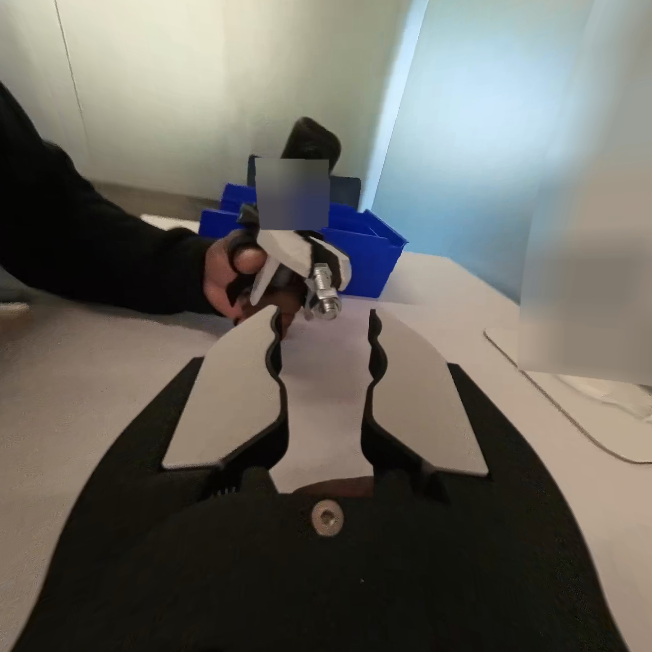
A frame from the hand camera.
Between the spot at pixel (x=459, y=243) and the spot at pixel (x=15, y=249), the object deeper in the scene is the spot at pixel (x=459, y=243).
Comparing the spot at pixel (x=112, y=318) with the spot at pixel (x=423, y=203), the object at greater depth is the spot at pixel (x=423, y=203).
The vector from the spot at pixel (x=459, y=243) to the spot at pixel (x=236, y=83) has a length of 103.9 centimeters.
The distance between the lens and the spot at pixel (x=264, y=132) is 115.7 centimeters.
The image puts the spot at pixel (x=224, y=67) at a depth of 101.4 centimeters.
